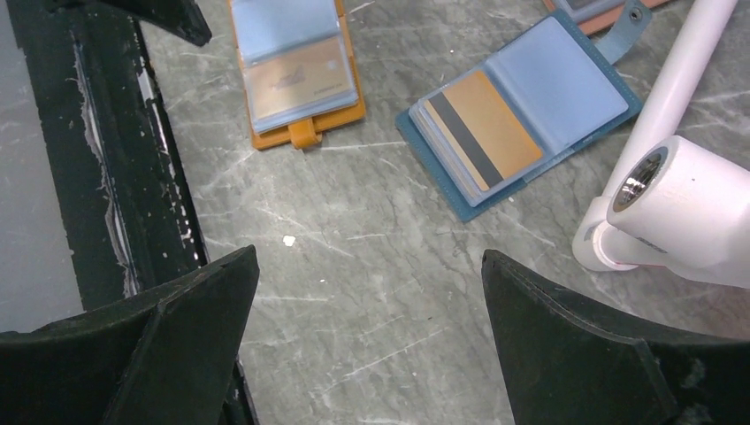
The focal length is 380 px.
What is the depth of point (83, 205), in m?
0.351
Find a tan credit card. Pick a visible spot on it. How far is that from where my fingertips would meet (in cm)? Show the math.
Where the fingertips would meet: at (367, 259), depth ≈ 14.9 cm
Tan credit card: at (305, 75), depth ≈ 32.7 cm
Ahead = object depth - fingertip depth = 32.7 - 14.9 = 17.8 cm
Right of the fingertips ≈ -5.9 cm
Down from the fingertips ≈ -13.4 cm
Distance = √(ahead² + right² + down²) = √(17.8² + (-5.9)² + (-13.4)²) = 23.0 cm
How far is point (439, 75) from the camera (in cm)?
32.3
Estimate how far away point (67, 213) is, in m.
0.352
